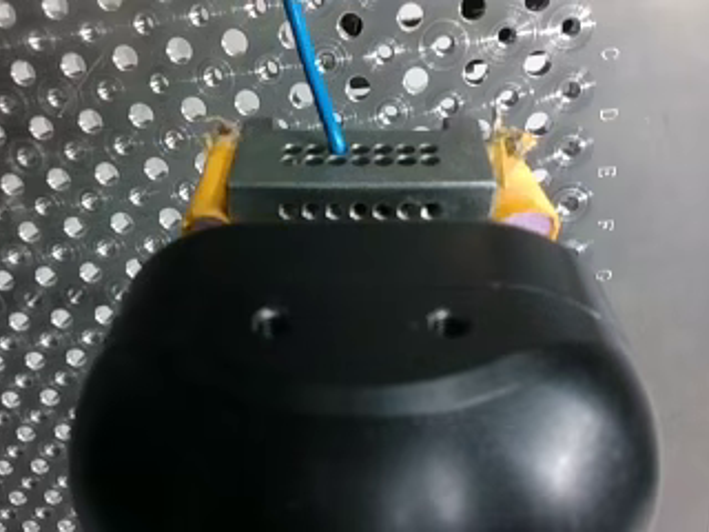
quick q: the black connector at (355, 176) farther from cam than the perforated table at (1, 222)? Reply YES or NO.
NO
camera distance: the point at (229, 180) less than the point at (9, 446)? Reply YES or NO.
YES
Is the point at (444, 391) less than 200 millimetres away from where the picture was taken? Reply YES or NO.
YES
